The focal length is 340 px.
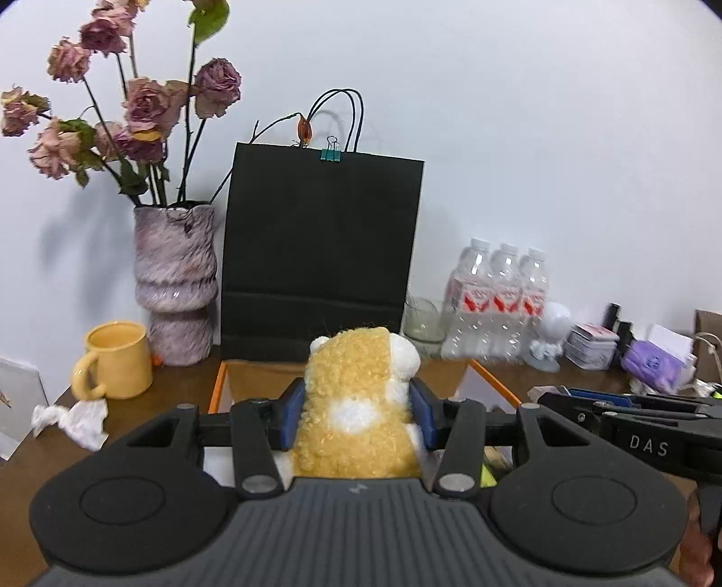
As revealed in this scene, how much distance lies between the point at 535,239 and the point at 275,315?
49.4 centimetres

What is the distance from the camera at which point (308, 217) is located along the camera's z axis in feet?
1.389

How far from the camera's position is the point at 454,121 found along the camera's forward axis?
49.4cm

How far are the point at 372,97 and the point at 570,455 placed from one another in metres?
0.548

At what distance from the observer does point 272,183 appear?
0.406m

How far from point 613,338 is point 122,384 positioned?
0.913m

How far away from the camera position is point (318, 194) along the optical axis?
1.371ft

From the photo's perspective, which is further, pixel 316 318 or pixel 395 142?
pixel 395 142

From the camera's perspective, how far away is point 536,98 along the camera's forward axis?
48.6 centimetres

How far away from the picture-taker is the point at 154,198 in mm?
366

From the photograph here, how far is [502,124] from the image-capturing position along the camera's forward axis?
50.2 cm

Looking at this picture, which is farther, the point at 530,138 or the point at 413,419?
the point at 530,138

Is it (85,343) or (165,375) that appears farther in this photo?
(165,375)

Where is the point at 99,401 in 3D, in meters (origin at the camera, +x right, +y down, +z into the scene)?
(-0.324, 0.123, 0.314)

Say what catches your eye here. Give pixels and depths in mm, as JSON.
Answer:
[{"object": "plush toy", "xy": [361, 407], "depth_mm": 118}]

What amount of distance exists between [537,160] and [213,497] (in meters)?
0.671

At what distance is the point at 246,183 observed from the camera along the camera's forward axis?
399mm

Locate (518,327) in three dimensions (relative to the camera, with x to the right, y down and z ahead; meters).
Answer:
(0.300, 0.046, 0.584)
